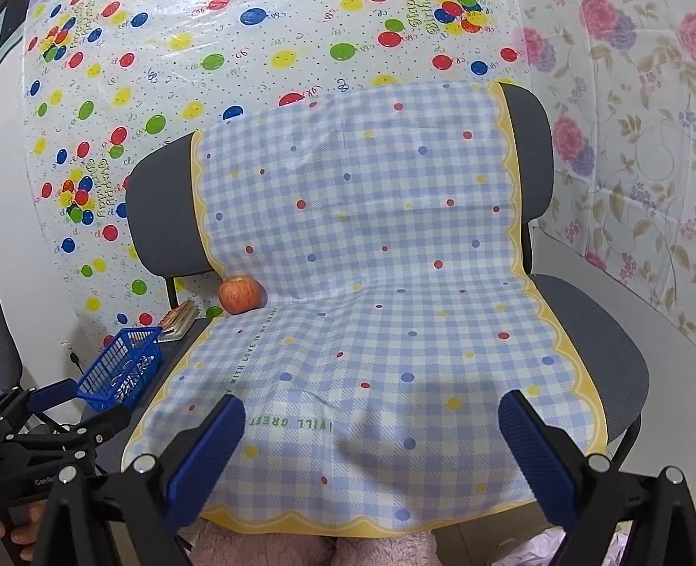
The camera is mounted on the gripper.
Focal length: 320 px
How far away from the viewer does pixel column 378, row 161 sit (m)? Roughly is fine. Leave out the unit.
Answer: 0.49
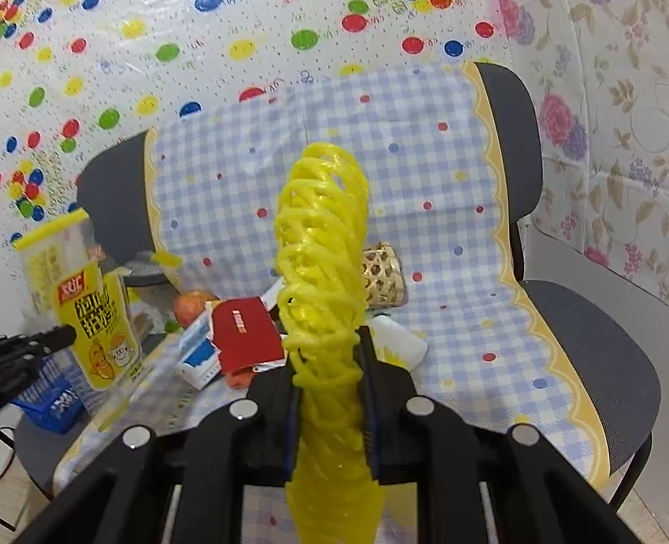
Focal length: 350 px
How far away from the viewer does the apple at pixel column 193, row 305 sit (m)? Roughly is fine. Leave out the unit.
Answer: 0.54
